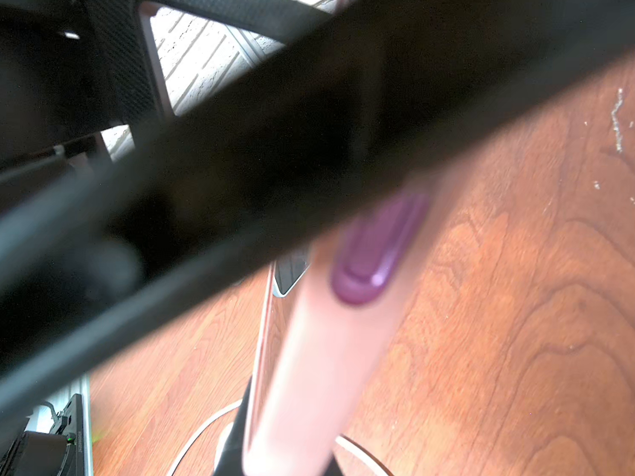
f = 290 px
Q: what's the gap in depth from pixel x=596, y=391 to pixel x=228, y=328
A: Roughly 0.165m.
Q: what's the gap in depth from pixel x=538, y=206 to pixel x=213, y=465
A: Roughly 0.039m.
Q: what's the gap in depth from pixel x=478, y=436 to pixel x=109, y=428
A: Roughly 0.191m.
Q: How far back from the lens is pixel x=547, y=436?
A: Roughly 0.161m.
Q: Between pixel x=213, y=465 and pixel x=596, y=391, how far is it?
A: Roughly 0.271m.
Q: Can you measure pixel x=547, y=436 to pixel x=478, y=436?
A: Roughly 0.030m.
